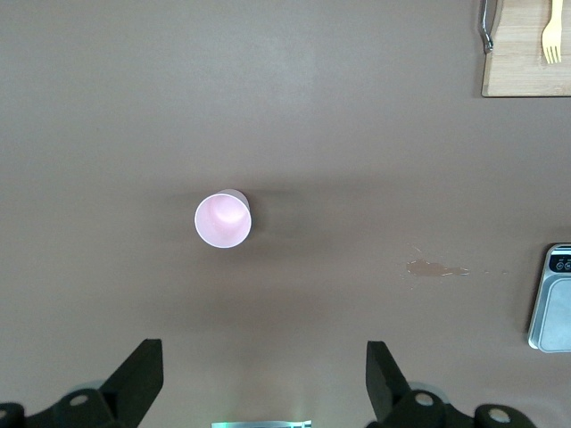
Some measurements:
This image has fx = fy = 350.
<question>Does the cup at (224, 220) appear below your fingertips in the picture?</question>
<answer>no</answer>
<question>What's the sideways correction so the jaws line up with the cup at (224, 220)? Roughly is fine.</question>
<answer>9 centimetres left</answer>
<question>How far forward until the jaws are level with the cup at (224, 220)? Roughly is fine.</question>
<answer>38 centimetres</answer>
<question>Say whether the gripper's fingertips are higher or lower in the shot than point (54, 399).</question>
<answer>higher</answer>
